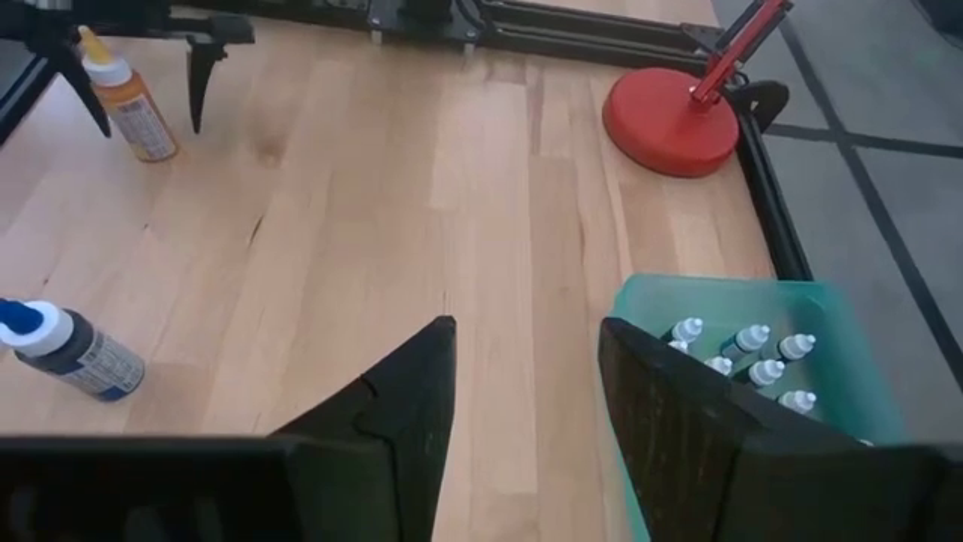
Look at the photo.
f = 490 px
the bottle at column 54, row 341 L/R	Left
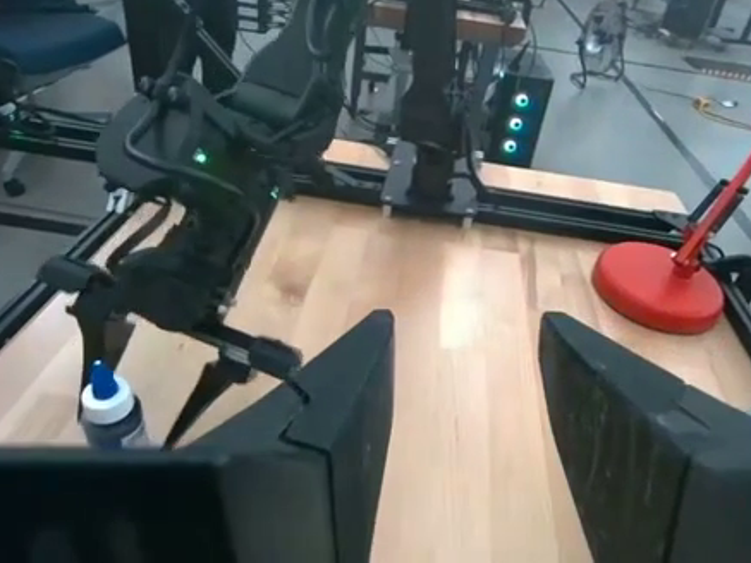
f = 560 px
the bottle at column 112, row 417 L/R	Left
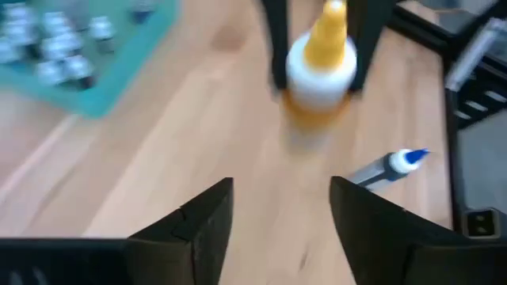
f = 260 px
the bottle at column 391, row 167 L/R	Right
